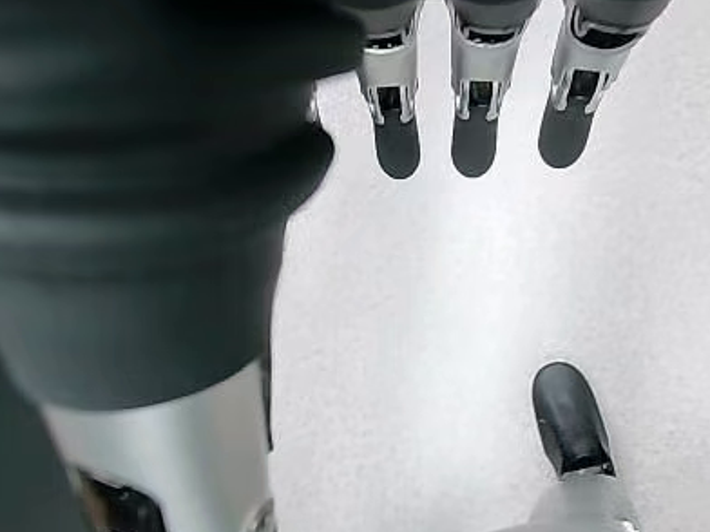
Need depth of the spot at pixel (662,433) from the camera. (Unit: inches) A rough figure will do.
about 22 in
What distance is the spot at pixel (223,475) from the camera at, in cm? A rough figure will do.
about 8 cm
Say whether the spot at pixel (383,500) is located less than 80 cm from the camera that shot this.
yes
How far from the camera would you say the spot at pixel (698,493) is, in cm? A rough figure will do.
about 52 cm
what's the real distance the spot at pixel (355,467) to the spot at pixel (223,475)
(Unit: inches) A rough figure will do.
about 23 in
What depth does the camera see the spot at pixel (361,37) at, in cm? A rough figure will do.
about 7 cm
